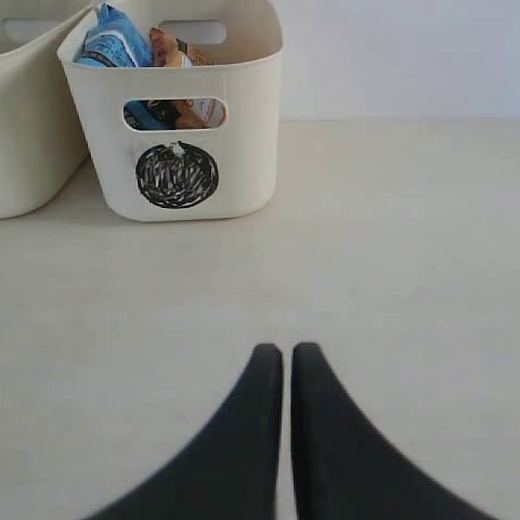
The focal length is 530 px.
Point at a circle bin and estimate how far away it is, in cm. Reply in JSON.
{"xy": [233, 157], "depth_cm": 44.4}
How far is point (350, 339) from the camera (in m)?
0.37
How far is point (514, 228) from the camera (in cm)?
47.7
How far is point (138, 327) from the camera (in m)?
0.37
